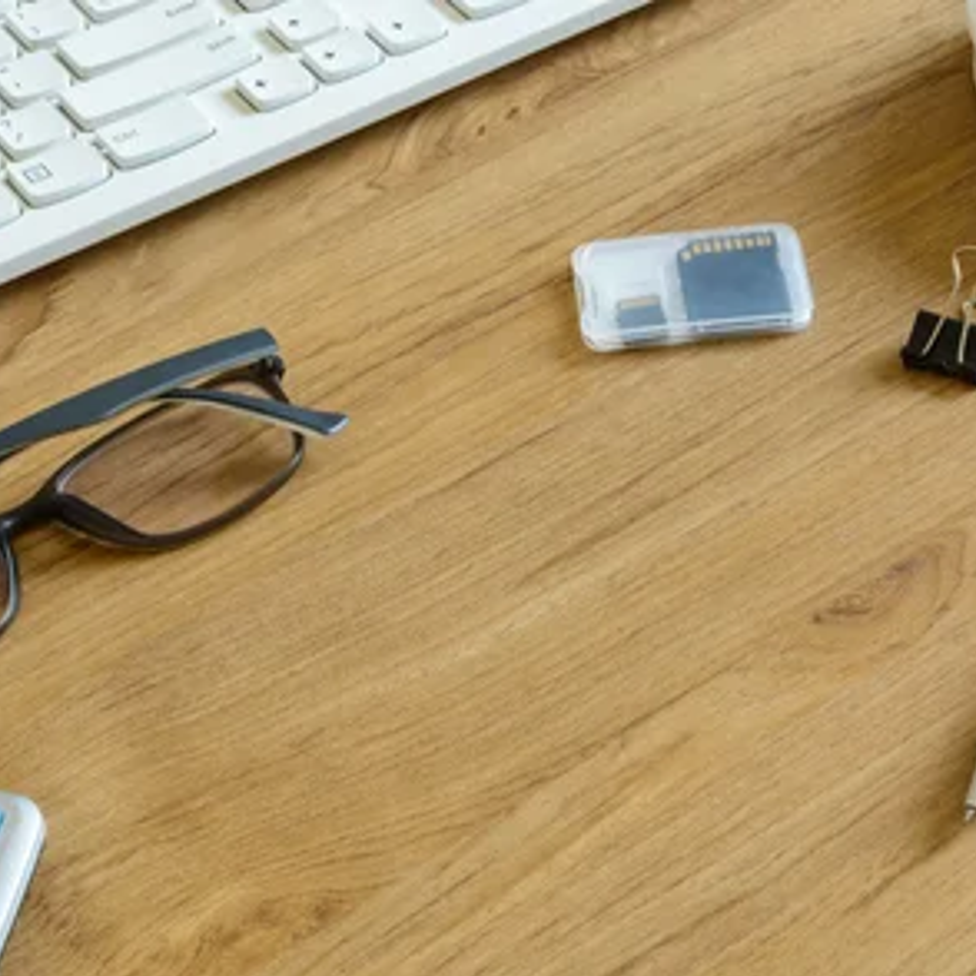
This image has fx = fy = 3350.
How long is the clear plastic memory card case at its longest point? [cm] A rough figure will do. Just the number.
5

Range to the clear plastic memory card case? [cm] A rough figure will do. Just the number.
76

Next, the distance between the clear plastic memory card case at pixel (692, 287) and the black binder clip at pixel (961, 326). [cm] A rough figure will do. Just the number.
6

